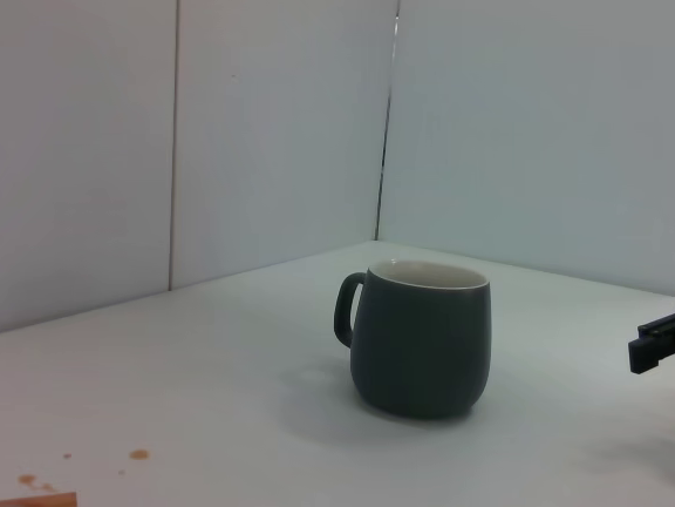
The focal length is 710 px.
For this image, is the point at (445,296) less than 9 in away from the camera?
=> No
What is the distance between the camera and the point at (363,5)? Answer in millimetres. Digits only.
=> 846
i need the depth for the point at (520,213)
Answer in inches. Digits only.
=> 34.3
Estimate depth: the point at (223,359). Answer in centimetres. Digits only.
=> 52.3
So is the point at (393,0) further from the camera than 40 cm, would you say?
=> Yes
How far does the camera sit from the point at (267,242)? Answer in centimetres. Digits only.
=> 78.8
